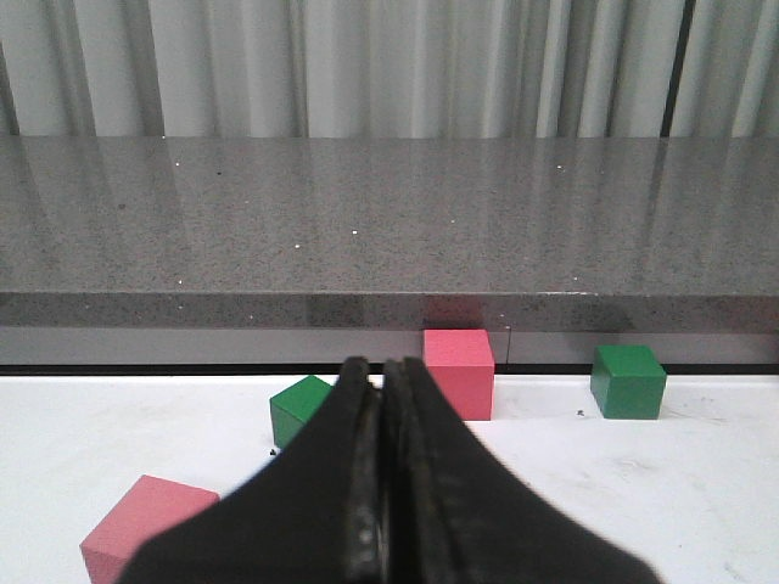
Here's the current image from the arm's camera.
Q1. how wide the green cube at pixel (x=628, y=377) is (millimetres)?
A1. approximately 66 millimetres

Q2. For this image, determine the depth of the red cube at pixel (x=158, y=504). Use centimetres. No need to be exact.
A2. approximately 38 centimetres

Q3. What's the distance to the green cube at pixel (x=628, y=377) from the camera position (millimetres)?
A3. approximately 522 millimetres

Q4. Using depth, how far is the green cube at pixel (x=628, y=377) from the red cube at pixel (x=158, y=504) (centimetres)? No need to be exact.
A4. approximately 38 centimetres

